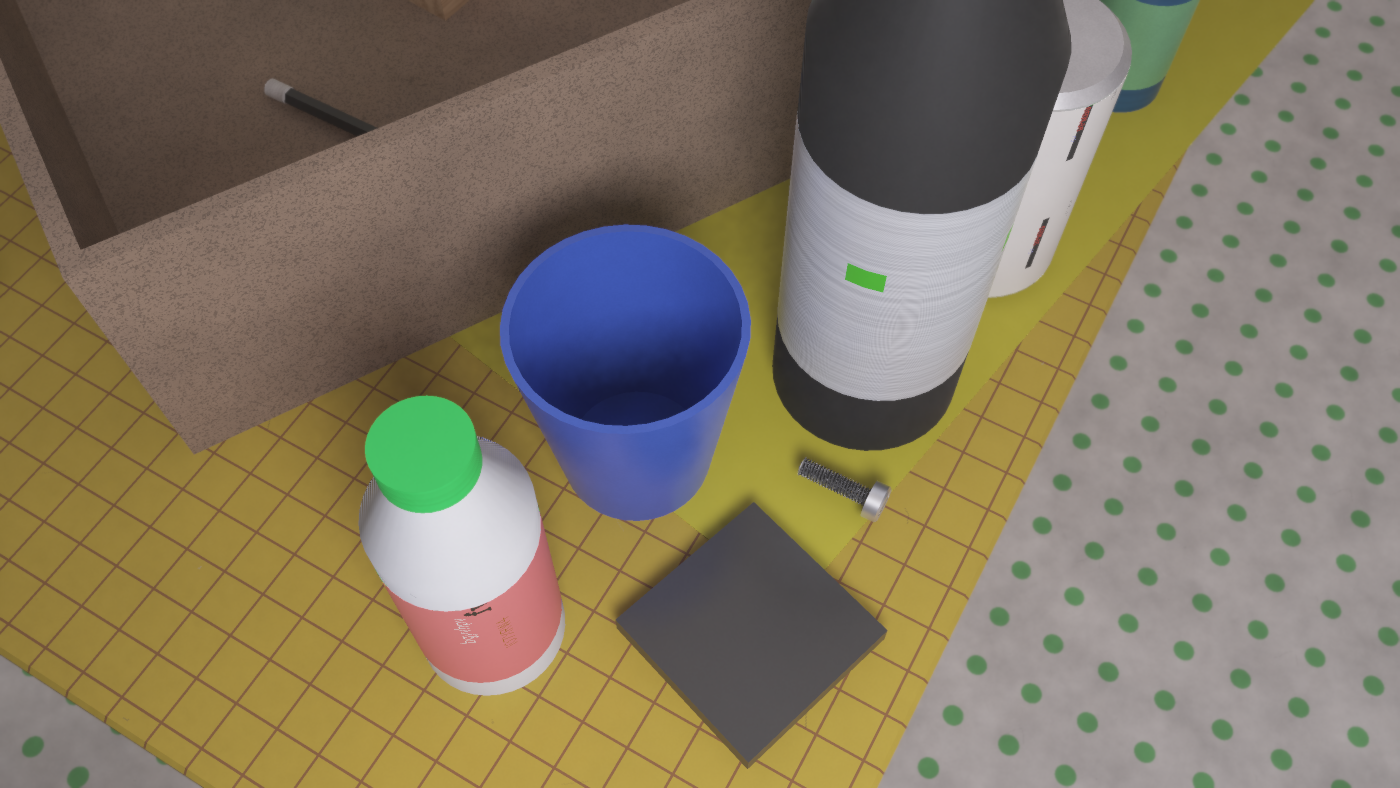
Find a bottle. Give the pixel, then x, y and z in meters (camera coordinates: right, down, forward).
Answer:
(460, 547), at (-0.068, 0.044, 0.357)

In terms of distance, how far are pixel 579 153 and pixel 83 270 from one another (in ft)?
0.59

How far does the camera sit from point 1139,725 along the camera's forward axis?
3.846 ft

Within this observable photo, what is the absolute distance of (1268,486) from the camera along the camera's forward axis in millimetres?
1299

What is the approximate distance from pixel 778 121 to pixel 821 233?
147 mm

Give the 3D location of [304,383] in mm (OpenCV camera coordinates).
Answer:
(-158, -4, 501)

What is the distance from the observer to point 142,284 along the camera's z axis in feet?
1.36

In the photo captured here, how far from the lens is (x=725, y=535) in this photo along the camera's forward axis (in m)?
0.47

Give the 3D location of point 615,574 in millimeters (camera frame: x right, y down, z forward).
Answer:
(-32, 68, 474)

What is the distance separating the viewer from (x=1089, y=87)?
436 mm

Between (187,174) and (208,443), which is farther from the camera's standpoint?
(187,174)

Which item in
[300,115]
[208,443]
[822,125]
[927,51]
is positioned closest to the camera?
[927,51]

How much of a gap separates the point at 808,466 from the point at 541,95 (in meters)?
0.17

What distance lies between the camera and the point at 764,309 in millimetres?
535

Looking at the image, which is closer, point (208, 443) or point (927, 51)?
point (927, 51)

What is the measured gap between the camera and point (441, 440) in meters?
0.34

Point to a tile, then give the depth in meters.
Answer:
[750,633], 0.452 meters

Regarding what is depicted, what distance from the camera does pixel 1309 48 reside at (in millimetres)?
1620

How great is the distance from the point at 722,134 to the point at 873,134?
177 mm
